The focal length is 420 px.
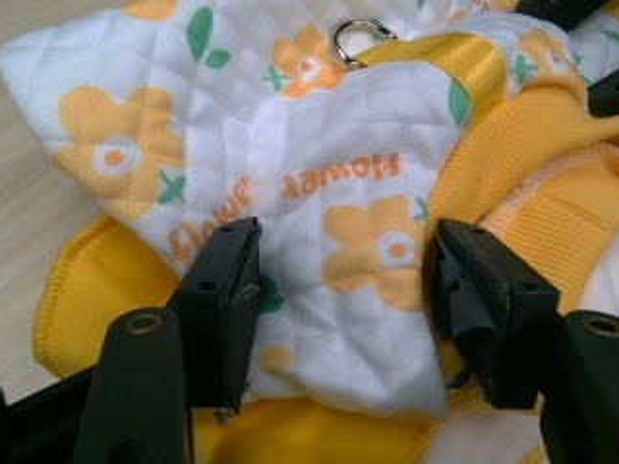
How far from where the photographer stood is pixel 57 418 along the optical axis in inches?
2.41

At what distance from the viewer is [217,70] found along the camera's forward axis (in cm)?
10.4

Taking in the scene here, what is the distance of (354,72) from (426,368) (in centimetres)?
7.4

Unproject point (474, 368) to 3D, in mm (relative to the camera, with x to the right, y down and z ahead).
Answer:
(30, 25, 76)

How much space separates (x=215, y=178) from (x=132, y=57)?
0.105 feet

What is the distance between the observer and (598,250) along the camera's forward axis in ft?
0.355

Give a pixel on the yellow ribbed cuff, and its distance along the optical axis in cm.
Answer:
(569, 163), 12.1 cm

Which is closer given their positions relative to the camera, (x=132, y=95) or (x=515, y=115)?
(x=132, y=95)

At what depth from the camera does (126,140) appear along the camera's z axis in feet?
0.297

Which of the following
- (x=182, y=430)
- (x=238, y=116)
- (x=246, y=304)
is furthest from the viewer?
(x=238, y=116)

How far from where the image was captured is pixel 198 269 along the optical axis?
0.075 m

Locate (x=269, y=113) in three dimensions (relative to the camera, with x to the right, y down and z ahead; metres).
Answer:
(-0.011, -0.032, 0.113)

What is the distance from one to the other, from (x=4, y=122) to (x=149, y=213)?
93 millimetres

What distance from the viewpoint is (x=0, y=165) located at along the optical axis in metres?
0.134

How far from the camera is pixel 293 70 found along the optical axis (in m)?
0.127

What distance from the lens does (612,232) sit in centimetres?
11.1

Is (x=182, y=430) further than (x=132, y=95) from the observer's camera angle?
No

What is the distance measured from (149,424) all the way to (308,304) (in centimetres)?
4.5
